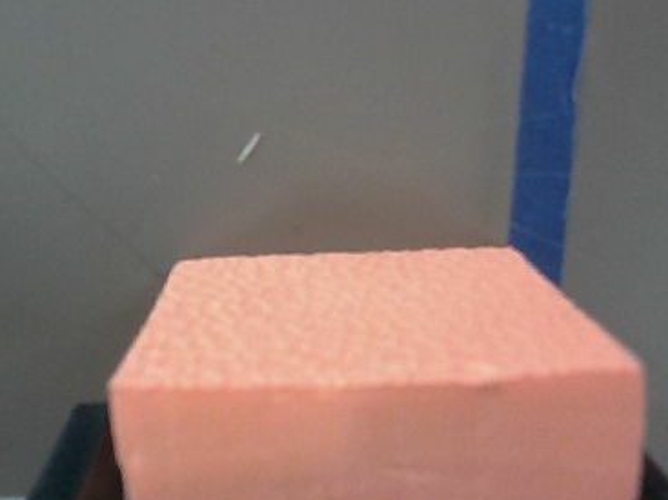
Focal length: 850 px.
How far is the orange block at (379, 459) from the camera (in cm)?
9.6
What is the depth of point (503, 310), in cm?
11.6
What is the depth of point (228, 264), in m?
0.145
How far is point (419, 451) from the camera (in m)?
0.093
